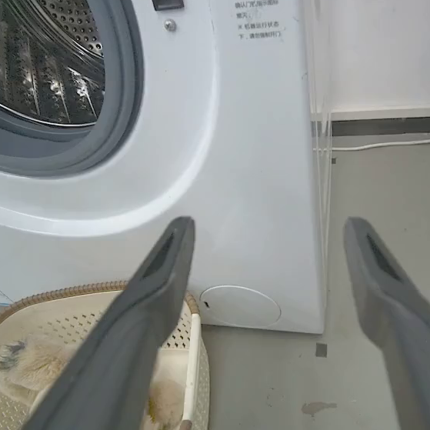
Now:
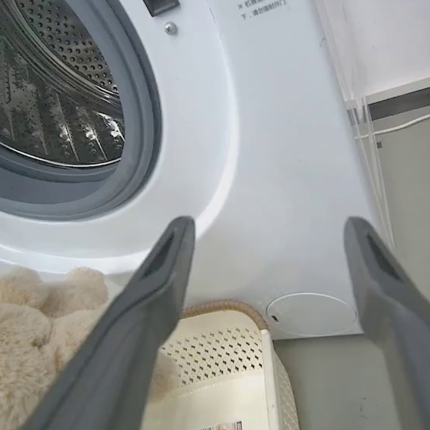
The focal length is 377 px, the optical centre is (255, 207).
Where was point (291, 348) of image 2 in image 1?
[214, 333]
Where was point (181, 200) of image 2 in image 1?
[143, 179]
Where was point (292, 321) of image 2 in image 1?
[221, 309]
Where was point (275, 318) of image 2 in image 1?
[206, 304]
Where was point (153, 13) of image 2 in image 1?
[157, 7]
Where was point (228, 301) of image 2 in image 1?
hidden
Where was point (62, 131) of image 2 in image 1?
[26, 78]
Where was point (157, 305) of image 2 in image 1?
on the gripper
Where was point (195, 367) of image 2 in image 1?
hidden
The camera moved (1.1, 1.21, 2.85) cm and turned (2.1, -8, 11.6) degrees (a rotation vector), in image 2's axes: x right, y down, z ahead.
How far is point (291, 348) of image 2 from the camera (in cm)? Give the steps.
In image 1: (214, 333)
Lens distortion: small
Corrected for the turn = (214, 333) rotated by (-2.1, 8, -11.6) degrees = (294, 349)
Shift in x = 294 - 291 = 3 px, too small to triangulate
Depth ≈ 55.8 cm
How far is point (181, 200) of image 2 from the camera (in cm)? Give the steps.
In image 1: (143, 179)
Lens distortion: small
Corrected for the turn = (143, 179) rotated by (-2.1, 8, -11.6) degrees = (196, 211)
Shift in x = 196 - 181 = 15 px
Pixels from centre = 196 - 255 = -59 px
Depth = (focal length * move right - pixels from centre * move ahead) / shift = (377 * 1.1 - (-59) * 2.85) / 15 = (414.7 - (-168.15)) / 15 = 582.85 / 15 = 38.9 cm
